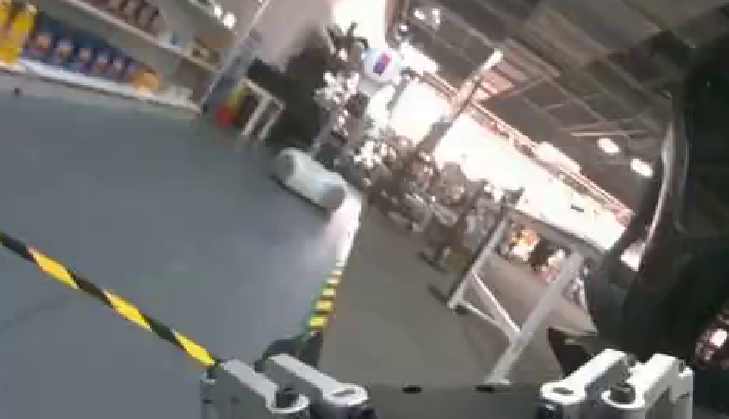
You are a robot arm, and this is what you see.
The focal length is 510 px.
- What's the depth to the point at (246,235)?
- 241.0 cm
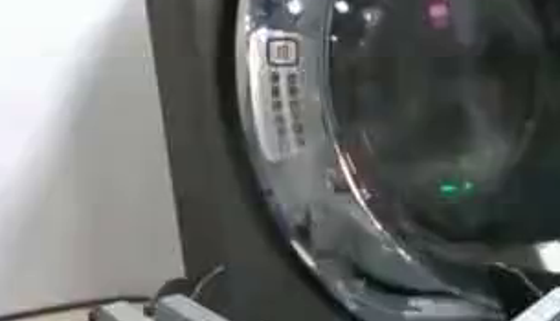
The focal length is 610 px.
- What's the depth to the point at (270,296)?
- 53.9 cm
